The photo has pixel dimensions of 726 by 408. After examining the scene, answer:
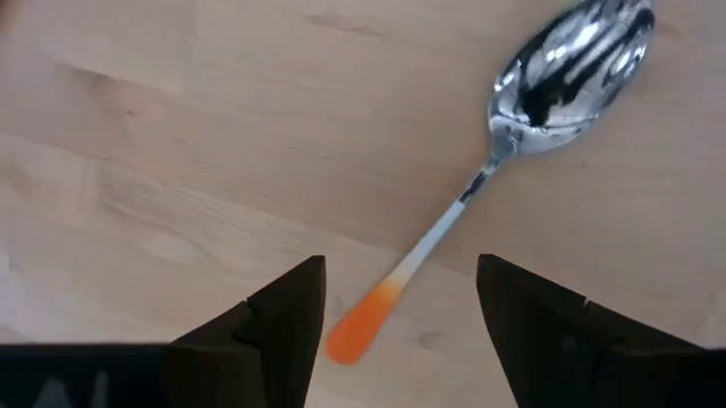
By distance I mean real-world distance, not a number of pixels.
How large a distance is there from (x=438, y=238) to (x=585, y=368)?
117mm

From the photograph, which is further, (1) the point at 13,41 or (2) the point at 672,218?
(1) the point at 13,41

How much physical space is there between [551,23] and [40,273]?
32.2 cm

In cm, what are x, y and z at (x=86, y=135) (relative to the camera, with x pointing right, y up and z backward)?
(-15.7, 4.0, -20.4)

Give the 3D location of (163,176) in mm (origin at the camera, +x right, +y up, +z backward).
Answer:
(-111, 17, -201)

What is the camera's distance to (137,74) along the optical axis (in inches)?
7.45

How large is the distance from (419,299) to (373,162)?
73 millimetres

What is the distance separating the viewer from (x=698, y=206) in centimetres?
15.1

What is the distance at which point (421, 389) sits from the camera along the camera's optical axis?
0.654 feet

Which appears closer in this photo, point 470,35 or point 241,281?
point 470,35

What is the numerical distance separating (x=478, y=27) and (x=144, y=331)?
254mm

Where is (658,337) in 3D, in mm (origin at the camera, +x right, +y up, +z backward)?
(49, -22, -60)

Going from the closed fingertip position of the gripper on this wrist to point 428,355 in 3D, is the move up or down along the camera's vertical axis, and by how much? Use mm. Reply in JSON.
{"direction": "down", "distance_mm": 60}

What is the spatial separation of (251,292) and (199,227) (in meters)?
0.05

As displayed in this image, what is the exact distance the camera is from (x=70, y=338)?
24.5 cm

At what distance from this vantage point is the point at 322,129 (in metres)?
0.18

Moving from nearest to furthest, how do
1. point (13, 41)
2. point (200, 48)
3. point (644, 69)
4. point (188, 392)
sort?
point (188, 392)
point (644, 69)
point (200, 48)
point (13, 41)

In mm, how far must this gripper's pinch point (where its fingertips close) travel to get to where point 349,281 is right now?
88

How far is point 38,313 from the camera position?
9.65 inches

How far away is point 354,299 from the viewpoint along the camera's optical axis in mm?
195

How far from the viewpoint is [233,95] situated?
0.18 m

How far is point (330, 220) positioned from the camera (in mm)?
187

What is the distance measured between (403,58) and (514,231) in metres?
0.09

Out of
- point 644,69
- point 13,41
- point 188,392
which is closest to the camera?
point 188,392

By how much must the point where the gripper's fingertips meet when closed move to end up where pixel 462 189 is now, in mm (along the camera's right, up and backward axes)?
(34, 26, -60)

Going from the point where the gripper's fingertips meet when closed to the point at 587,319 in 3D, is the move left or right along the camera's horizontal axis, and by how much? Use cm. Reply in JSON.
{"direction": "right", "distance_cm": 3.0}

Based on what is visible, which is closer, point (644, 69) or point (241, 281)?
point (644, 69)
